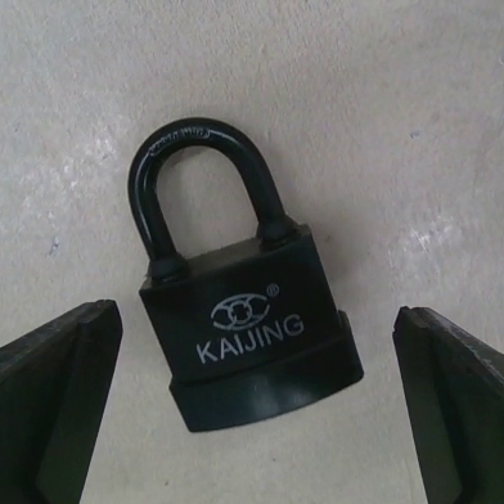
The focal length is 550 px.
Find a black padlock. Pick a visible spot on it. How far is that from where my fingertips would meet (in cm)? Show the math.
Where the fingertips would meet: pixel (256, 316), depth ≈ 14.8 cm
Black padlock: pixel (253, 331), depth ≈ 15.5 cm
Ahead = object depth - fingertip depth = 15.5 - 14.8 = 0.7 cm
Right of the fingertips ≈ -0.1 cm
Down from the fingertips ≈ 0.5 cm
Straight-line distance = sqrt(ahead^2 + right^2 + down^2) = sqrt(0.7^2 + (-0.1)^2 + 0.5^2) = 0.9 cm
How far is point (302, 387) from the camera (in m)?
0.16
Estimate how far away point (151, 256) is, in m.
0.16
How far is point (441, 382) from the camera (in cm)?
11.0
